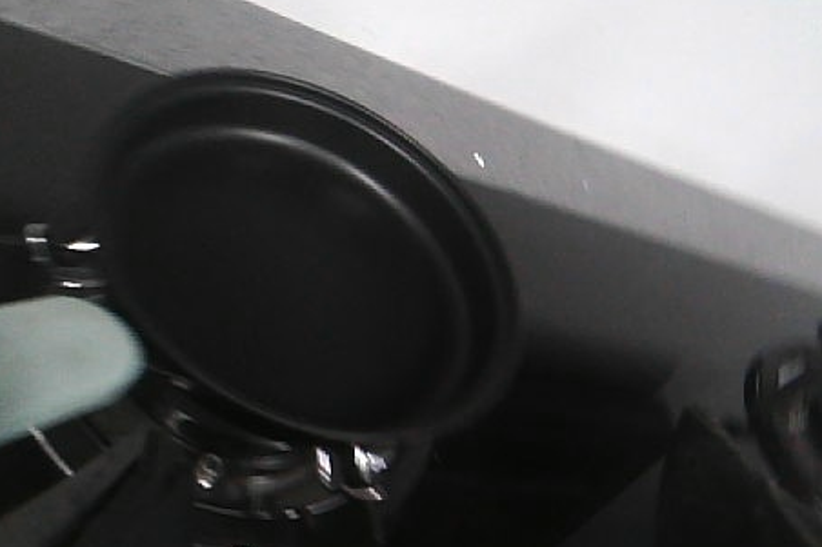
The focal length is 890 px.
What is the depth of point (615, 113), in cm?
67.0
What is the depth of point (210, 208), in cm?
33.1
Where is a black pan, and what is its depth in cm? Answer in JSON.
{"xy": [297, 257], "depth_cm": 34.5}
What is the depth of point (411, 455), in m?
0.381
